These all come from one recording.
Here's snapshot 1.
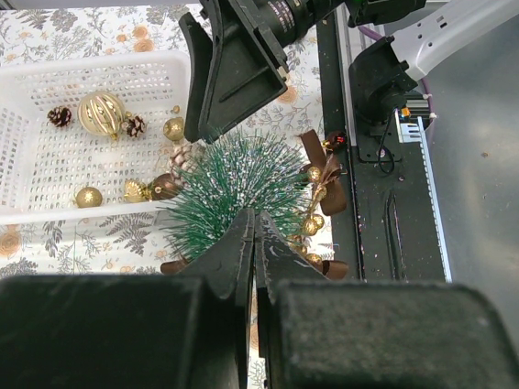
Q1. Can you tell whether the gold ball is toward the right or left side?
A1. left

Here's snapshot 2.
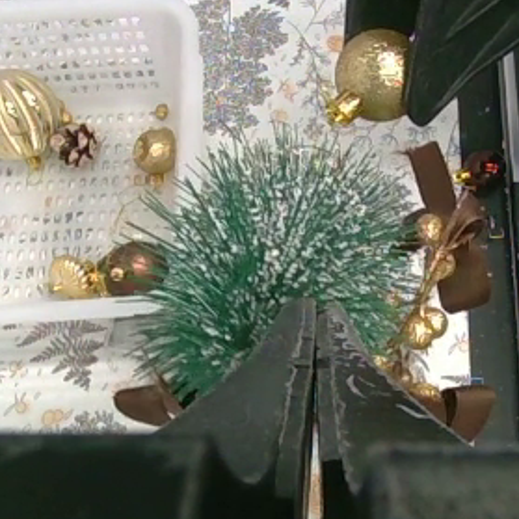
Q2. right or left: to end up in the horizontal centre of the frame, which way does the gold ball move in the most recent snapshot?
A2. left

